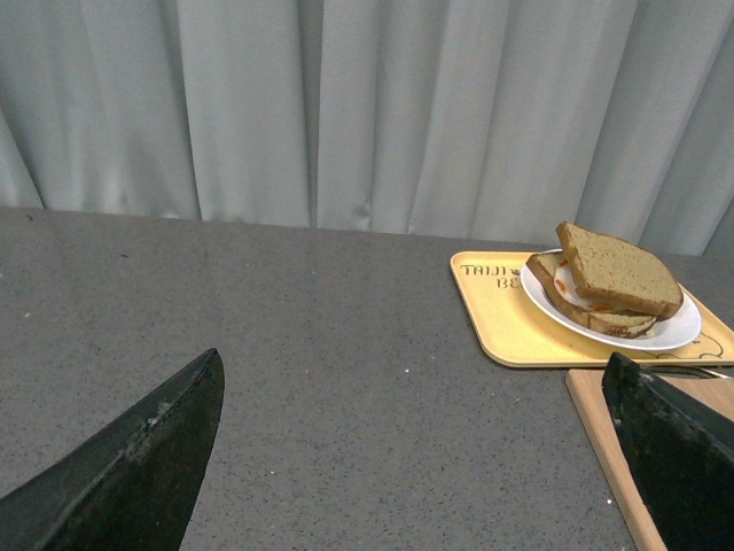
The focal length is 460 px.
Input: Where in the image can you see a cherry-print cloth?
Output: I can't see the cherry-print cloth here.
